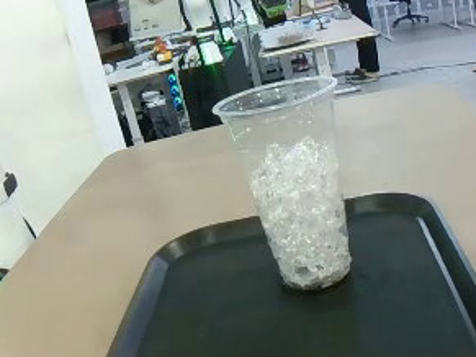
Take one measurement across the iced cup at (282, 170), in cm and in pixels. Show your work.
True size ~ 14.7 cm
Opposite edges: (275, 84), (292, 286)
Size in the image = sqrt((292 - 275)**2 + (286 - 84)**2) = 203 px
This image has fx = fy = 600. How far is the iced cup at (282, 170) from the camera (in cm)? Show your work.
Distance from the camera = focal length * true size / size in the image = 600 * 14.7 / 203 = 43.4 cm
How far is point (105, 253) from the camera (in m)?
0.598
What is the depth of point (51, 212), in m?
1.983
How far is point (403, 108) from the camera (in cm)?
83.3
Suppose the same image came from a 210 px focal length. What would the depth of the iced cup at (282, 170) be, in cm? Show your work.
Distance from the camera = focal length * true size / size in the image = 210 * 14.7 / 203 = 15.2 cm
